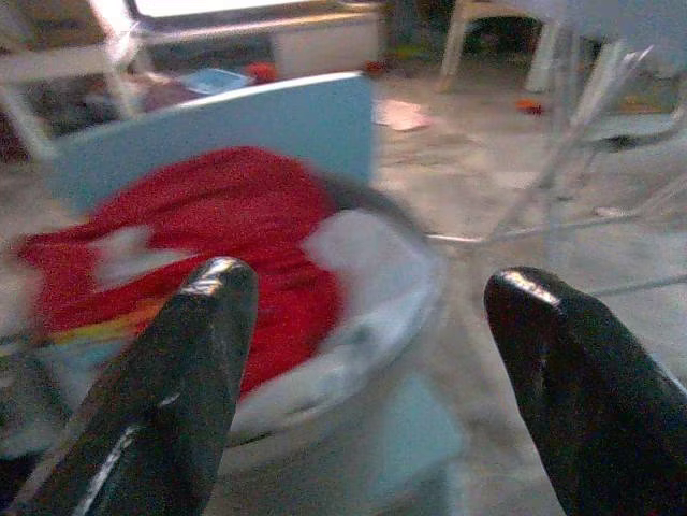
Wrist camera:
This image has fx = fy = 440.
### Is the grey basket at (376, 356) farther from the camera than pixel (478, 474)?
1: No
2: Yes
1

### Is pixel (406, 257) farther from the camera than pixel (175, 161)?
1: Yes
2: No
2

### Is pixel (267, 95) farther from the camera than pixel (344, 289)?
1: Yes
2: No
1

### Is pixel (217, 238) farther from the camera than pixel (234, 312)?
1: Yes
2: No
1

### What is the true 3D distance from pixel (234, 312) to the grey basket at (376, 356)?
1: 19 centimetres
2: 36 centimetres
1

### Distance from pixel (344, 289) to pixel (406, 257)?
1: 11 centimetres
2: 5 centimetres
2

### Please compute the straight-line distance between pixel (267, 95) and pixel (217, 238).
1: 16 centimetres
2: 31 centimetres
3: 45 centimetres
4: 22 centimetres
4

